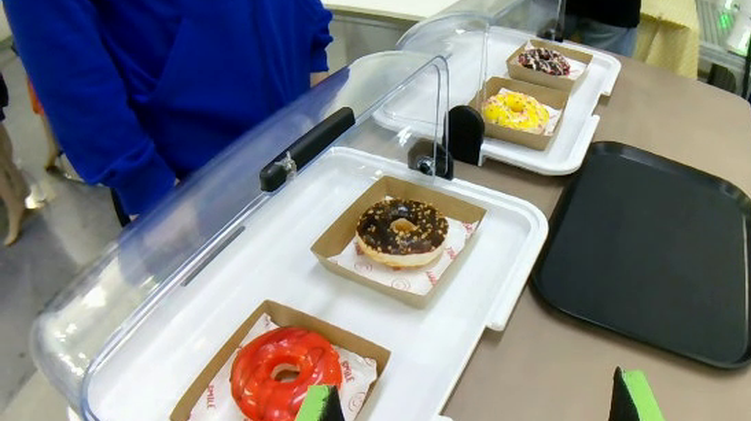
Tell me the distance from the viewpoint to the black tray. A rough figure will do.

53 centimeters

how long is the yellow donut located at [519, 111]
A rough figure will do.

10 centimeters

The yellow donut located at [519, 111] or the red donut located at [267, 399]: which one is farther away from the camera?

The yellow donut

